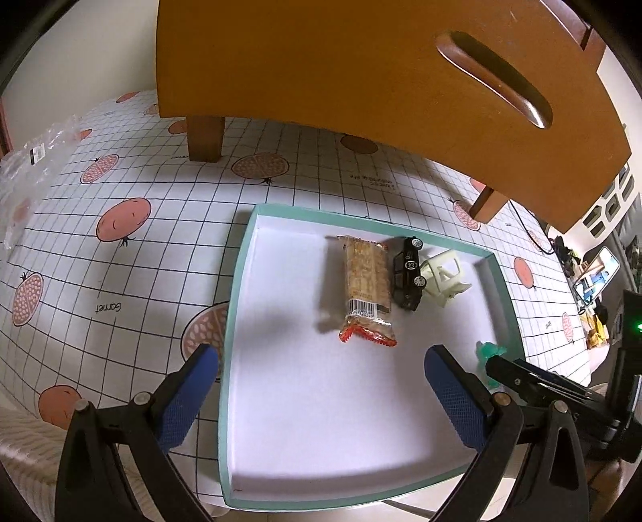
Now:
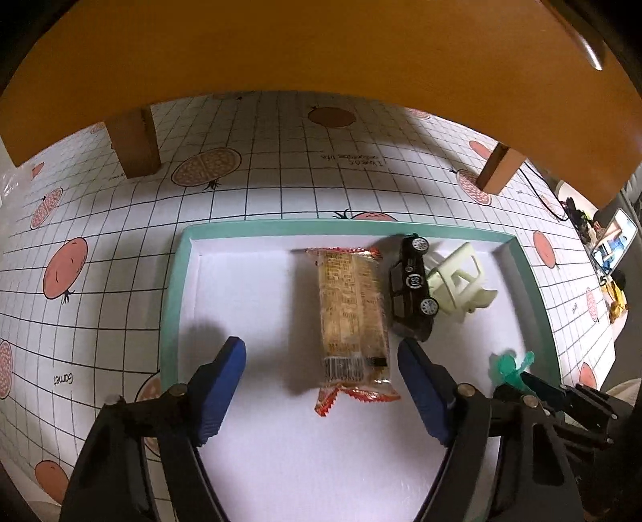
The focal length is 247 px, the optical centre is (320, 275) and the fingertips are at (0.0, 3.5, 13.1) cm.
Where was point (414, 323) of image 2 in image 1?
[408, 291]
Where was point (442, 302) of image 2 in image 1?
[430, 288]
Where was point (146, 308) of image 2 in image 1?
[210, 259]
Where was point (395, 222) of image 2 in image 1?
[401, 228]
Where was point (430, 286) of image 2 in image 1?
[421, 272]
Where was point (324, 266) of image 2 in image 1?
[351, 246]
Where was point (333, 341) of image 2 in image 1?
[356, 290]
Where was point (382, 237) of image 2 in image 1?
[390, 237]
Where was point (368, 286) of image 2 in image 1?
[379, 264]
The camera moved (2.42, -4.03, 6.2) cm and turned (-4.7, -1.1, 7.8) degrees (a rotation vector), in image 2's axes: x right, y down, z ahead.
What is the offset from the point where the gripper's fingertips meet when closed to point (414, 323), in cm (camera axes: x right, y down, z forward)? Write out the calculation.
In image 1: (408, 291)
Lens distortion: small
Without the rotation = (408, 291) rotated by (4.7, 1.1, -7.8) degrees = (413, 258)
Shift in y = 258 − 323 = -65 px
Pixels from centre = 258 − 275 = -17 px
Depth = (focal length × move down − pixels from centre × move ahead) / shift = (247 × (-4.03) − (-17) × 6.2) / (-65) = (-995.41 − (-105.4)) / (-65) = -890.01 / (-65) = 13.7 cm
Right of the camera ≈ 5.6 cm
Down from the camera ≈ 2.8 cm
Offset = (right, down, depth) − fingertips = (5.6, 2.8, 13.7) − (0.0, 3.5, 13.1) = (5.6, -0.7, 0.6) cm
Between the fingers? no
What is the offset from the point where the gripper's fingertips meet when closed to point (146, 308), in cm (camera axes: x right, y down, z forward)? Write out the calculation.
In image 1: (210, 259)
Lens distortion: too large to triangulate
Estimated depth ≈ 13.7 cm
Right of the camera ≈ -11.8 cm
Down from the camera ≈ 2.2 cm
Offset = (right, down, depth) − fingertips = (-11.8, 2.2, 13.7) − (0.0, 3.5, 13.1) = (-11.8, -1.3, 0.6) cm
Between the fingers? no
